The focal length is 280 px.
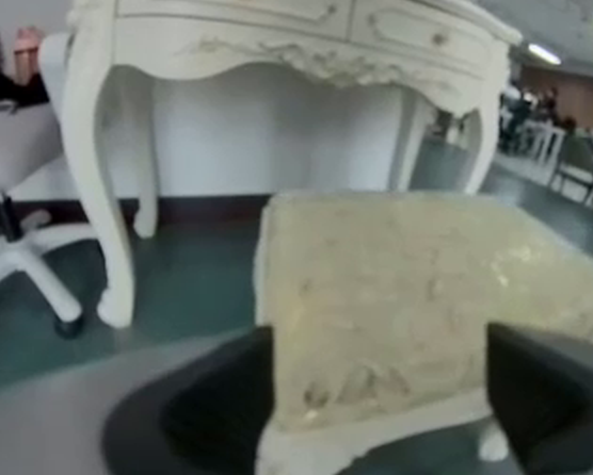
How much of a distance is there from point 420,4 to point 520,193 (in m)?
1.832

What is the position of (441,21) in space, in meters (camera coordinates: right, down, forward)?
(0.275, -0.444, 0.426)

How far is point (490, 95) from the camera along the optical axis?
0.555 metres

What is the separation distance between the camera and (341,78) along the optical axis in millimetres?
477

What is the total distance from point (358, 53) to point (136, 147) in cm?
65.8

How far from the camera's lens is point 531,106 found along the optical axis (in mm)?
3982

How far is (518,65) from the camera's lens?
13.902 feet

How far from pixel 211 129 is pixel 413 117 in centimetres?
69.5

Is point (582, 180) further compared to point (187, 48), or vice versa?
point (582, 180)

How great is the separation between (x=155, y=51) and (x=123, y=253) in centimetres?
37.7

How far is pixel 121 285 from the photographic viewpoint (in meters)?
0.591

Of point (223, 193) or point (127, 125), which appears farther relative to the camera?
point (223, 193)

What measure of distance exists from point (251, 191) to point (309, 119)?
32.2cm

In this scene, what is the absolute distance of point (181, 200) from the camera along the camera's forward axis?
0.975 meters

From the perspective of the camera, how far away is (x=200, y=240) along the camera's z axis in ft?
3.067

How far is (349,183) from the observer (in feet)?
3.576

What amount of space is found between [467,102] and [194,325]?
0.817m

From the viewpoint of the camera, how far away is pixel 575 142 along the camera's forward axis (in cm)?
161.5

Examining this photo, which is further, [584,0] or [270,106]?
[584,0]

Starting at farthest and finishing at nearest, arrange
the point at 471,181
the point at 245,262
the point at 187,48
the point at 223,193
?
the point at 223,193
the point at 245,262
the point at 471,181
the point at 187,48

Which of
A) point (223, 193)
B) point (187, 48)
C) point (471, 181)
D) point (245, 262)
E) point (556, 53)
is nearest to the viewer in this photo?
point (187, 48)

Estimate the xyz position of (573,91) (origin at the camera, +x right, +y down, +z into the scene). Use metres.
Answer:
(6.009, -3.162, 3.807)

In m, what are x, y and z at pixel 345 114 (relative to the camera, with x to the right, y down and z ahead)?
(0.158, -0.433, 0.930)
